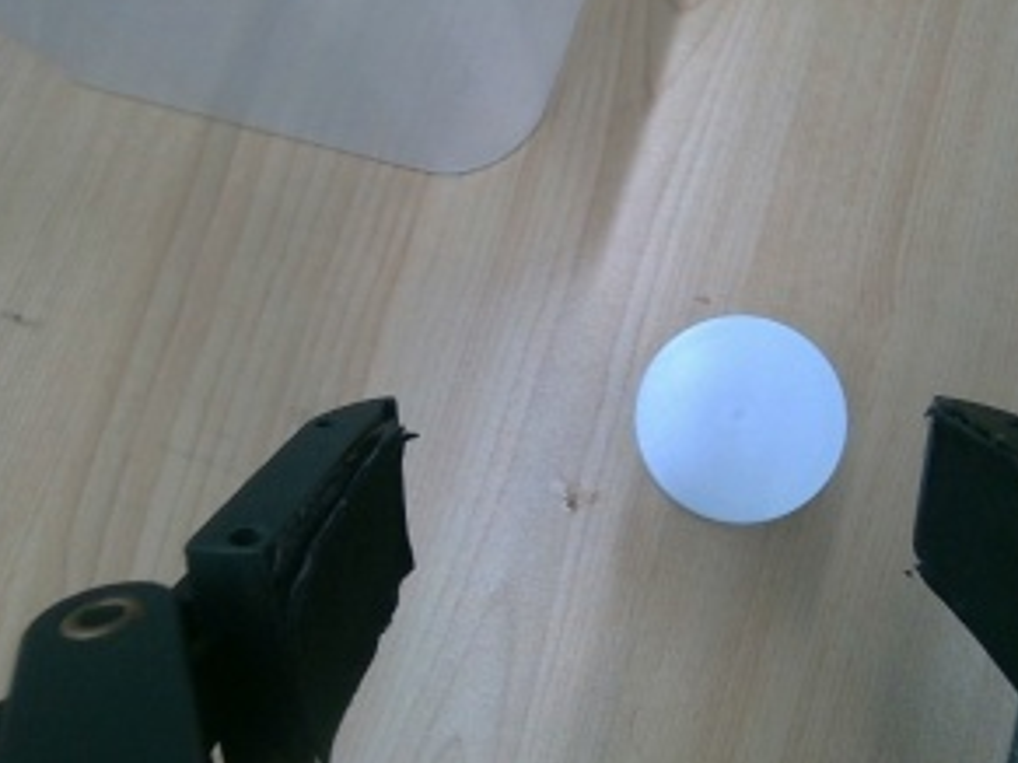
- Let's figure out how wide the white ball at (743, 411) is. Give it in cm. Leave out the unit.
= 3.9
